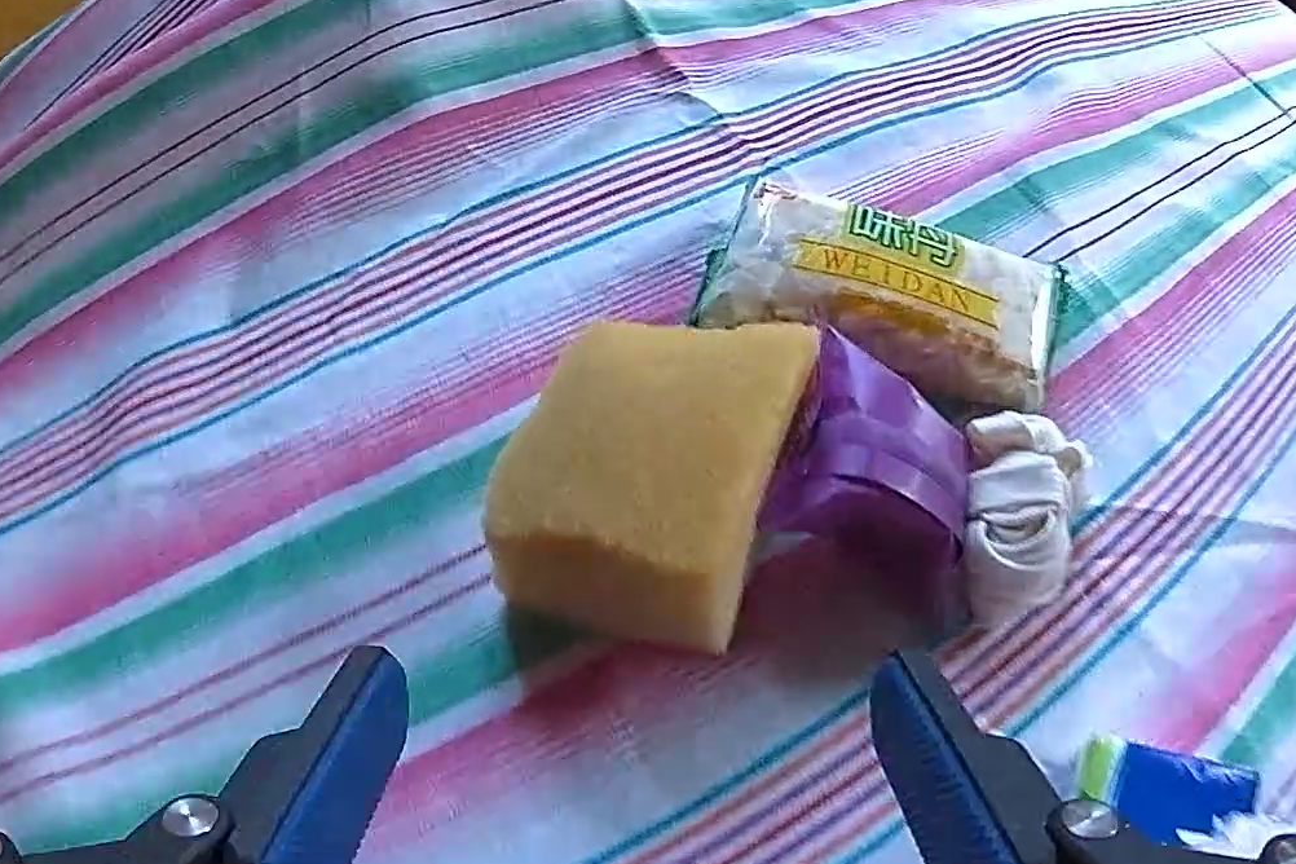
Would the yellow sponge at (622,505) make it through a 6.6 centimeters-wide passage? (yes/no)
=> Yes
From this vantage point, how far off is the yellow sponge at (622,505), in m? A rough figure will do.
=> 0.15 meters
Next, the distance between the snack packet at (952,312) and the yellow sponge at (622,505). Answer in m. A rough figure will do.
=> 0.11 meters
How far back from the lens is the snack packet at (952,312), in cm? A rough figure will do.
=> 20 centimeters
